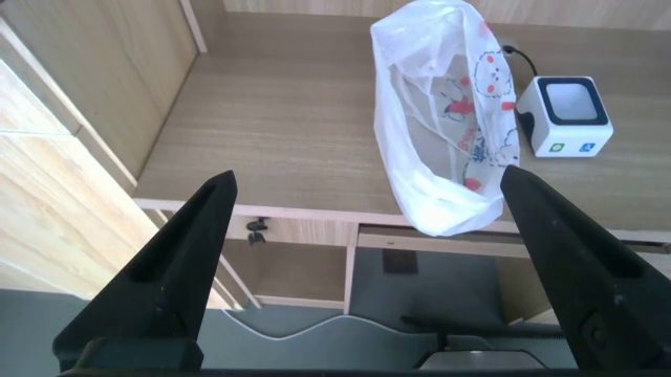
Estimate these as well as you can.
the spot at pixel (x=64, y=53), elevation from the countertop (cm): 18.3
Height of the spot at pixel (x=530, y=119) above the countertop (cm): 2.8
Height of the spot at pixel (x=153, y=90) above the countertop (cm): 5.1
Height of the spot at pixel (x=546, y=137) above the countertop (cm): 4.1
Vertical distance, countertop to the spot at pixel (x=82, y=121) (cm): 11.6
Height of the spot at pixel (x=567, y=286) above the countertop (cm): 32.2
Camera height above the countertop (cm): 41.2
